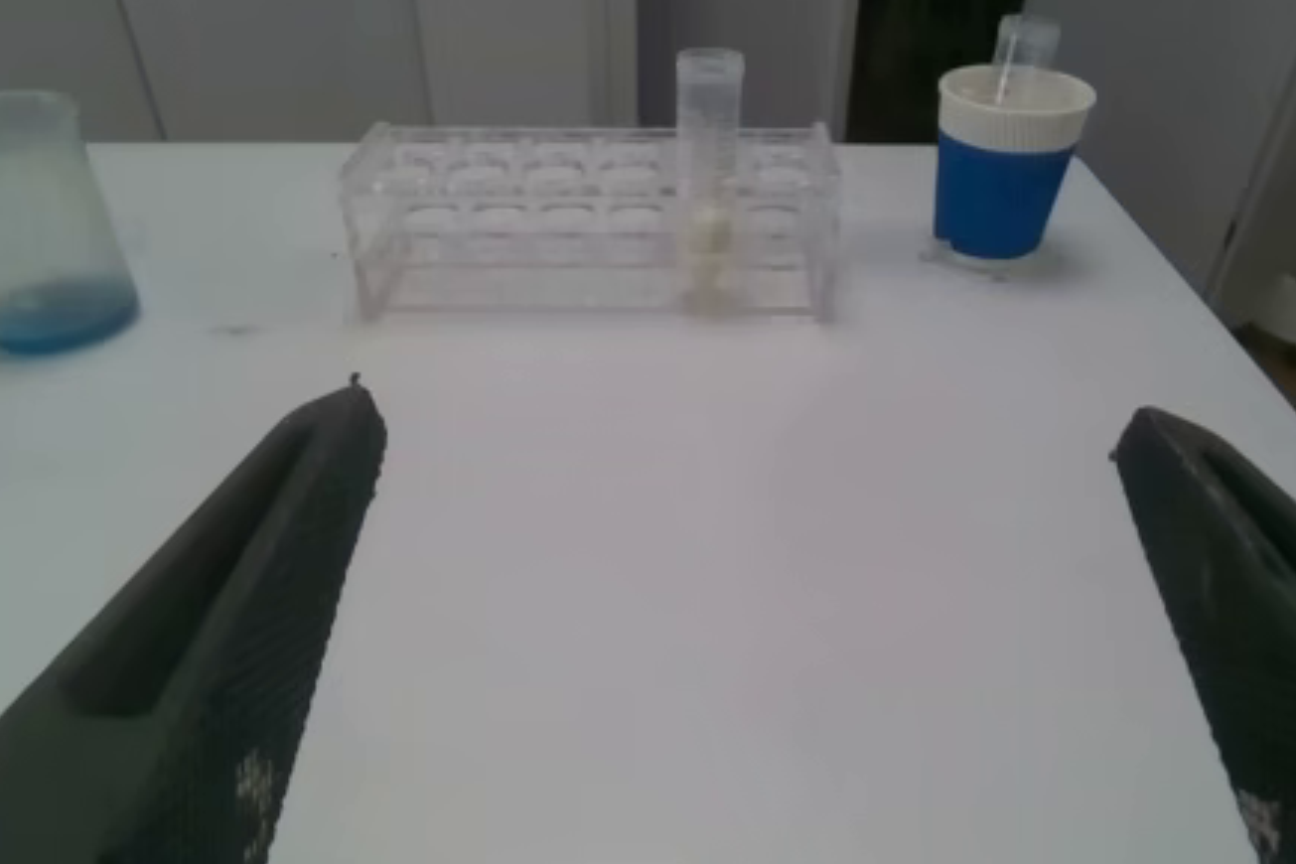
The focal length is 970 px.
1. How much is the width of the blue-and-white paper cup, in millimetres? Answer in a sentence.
The width across the blue-and-white paper cup works out to 62 mm.
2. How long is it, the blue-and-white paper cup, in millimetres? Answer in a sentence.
End to end, the blue-and-white paper cup spans about 94 mm.
